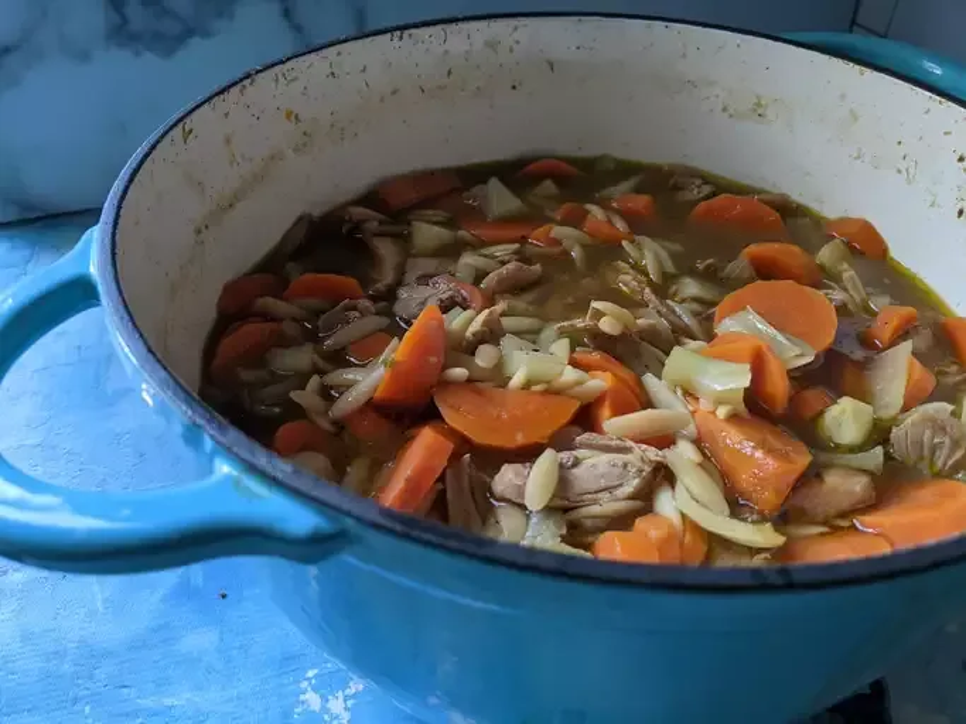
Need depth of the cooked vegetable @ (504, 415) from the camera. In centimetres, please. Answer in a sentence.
Relative to the camera, the cooked vegetable @ (504, 415) sits at a depth of 34.6 centimeters.

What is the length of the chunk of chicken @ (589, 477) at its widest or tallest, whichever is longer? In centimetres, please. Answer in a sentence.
Measured along its longest side, the chunk of chicken @ (589, 477) is about 3.8 centimeters.

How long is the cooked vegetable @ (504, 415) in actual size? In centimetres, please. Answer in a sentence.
The longest side of the cooked vegetable @ (504, 415) is approximately 3.1 centimeters.

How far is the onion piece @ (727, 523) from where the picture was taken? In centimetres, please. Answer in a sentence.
The camera's distance to the onion piece @ (727, 523) comes out to 32.9 centimeters.

